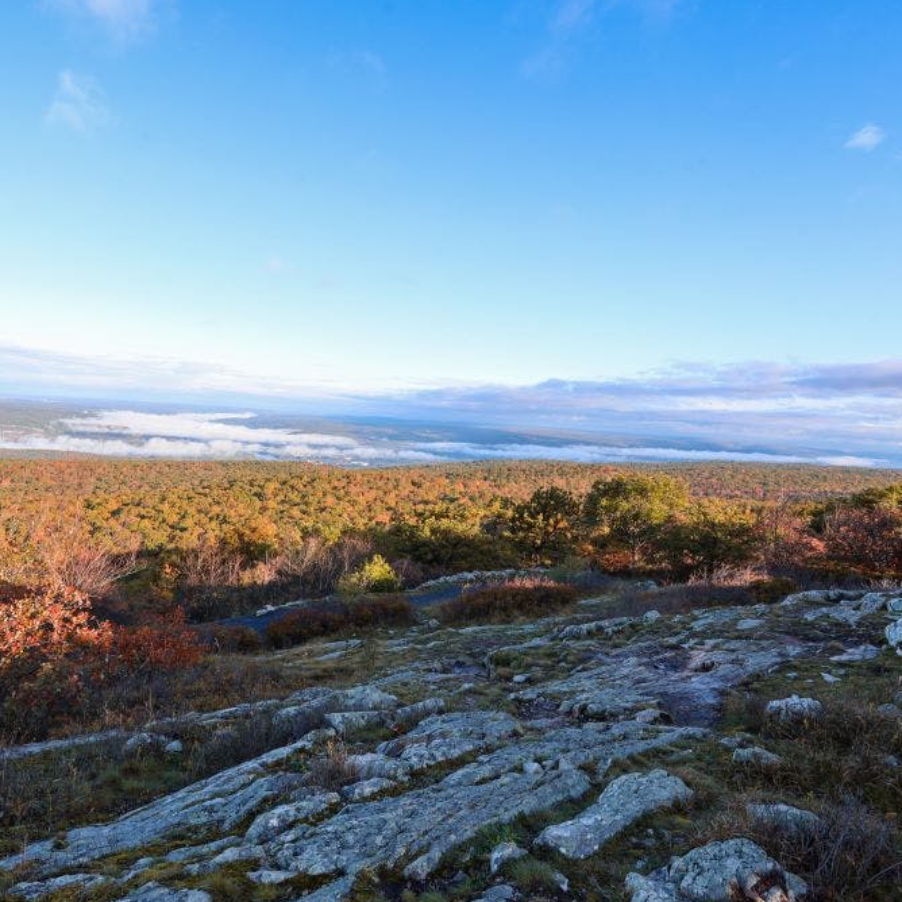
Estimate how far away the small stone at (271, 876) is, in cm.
439.1
